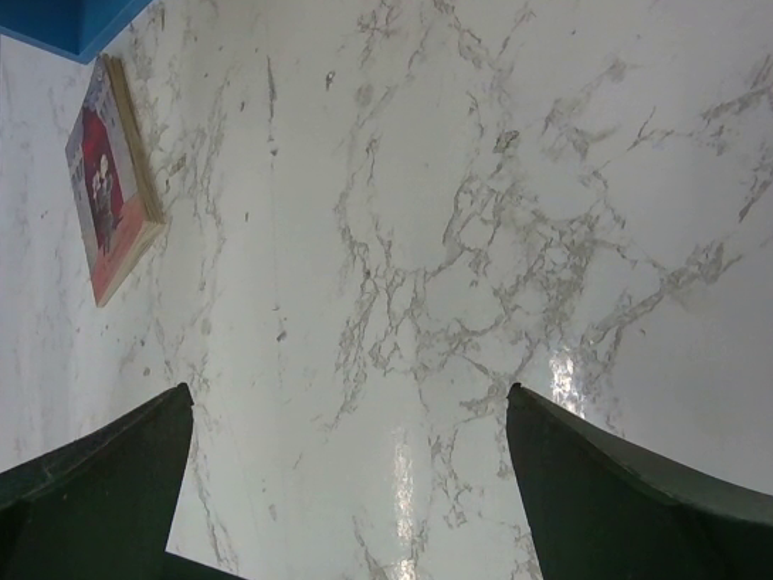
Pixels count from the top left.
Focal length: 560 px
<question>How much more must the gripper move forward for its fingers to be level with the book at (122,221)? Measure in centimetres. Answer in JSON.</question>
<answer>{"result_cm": 28.9}</answer>
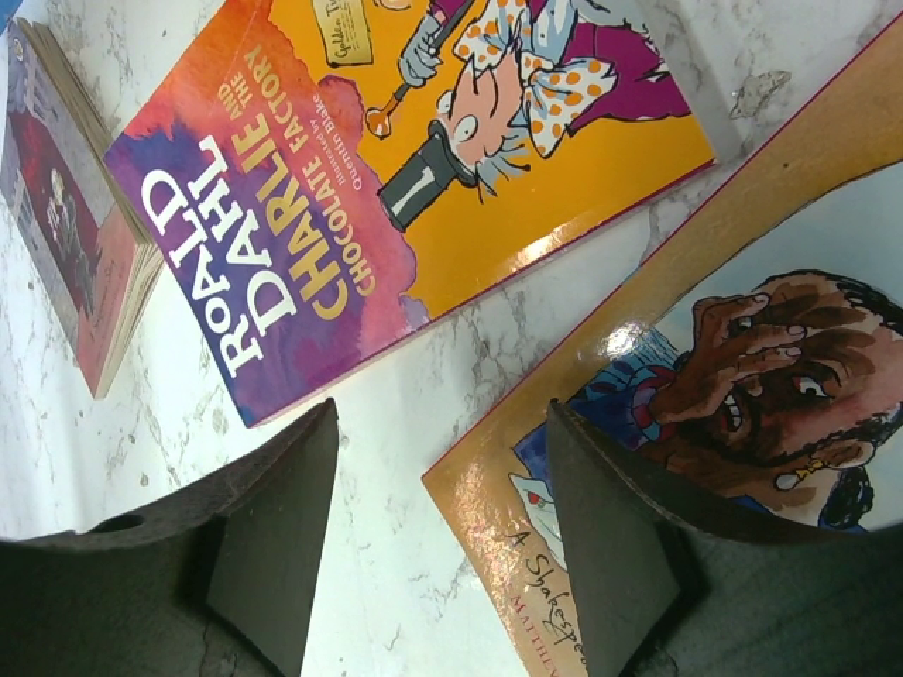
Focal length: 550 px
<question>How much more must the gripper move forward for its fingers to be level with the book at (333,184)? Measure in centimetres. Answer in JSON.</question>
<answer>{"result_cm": 7.3}</answer>
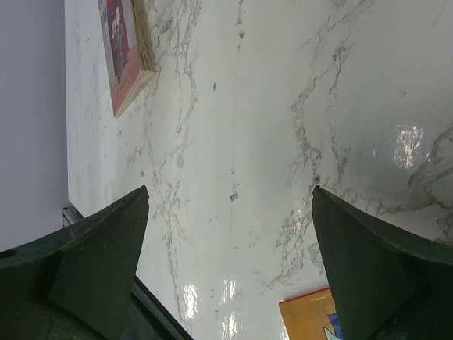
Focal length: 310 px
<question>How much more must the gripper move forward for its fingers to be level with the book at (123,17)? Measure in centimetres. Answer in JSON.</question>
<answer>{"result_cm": 27.7}</answer>
